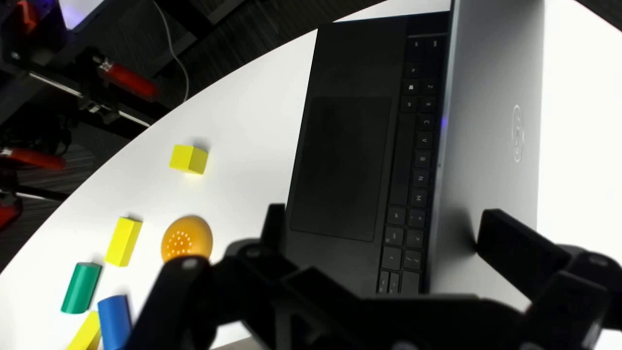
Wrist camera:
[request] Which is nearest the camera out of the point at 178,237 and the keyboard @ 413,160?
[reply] keyboard @ 413,160
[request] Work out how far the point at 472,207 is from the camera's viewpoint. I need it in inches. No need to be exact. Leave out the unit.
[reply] 6
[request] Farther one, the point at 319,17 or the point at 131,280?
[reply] point at 319,17
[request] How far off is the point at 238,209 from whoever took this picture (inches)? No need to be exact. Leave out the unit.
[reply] 16
